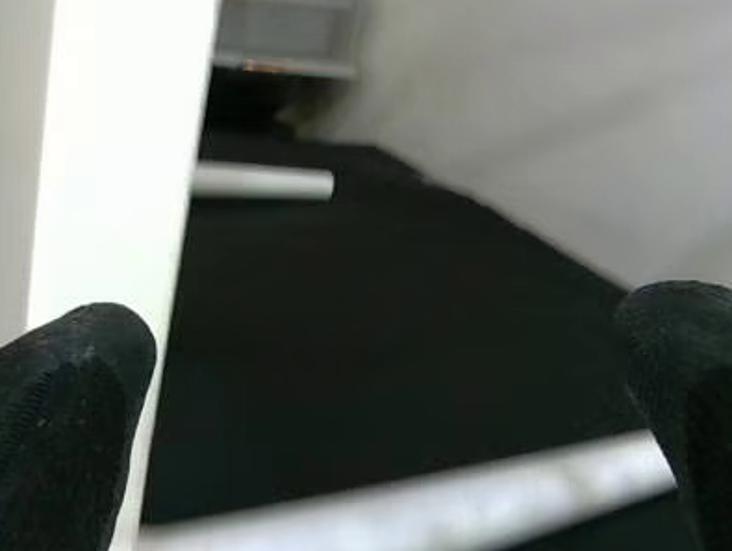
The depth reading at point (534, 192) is 83.6 cm.
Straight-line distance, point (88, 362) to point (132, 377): 1.0 cm.
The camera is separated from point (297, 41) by 103.1 cm.
